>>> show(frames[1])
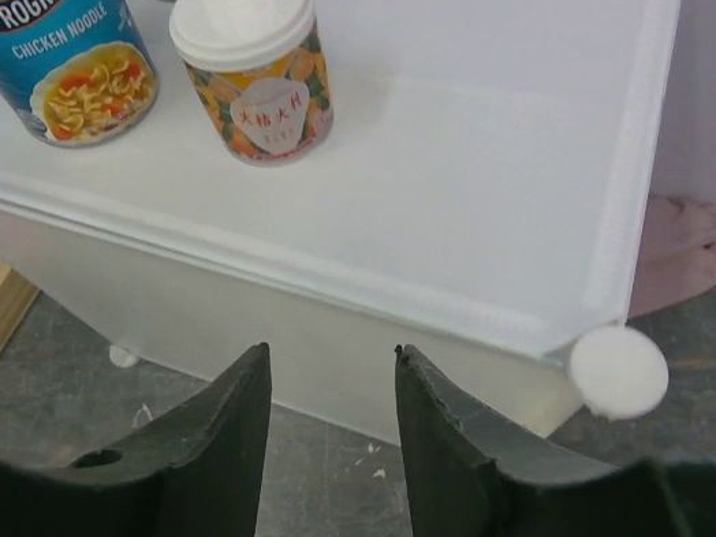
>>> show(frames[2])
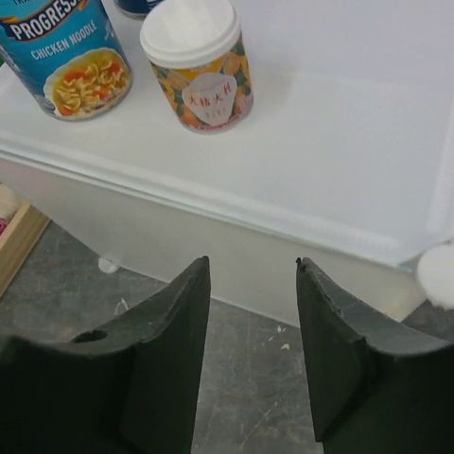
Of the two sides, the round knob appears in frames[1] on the right.
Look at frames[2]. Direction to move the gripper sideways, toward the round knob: right.
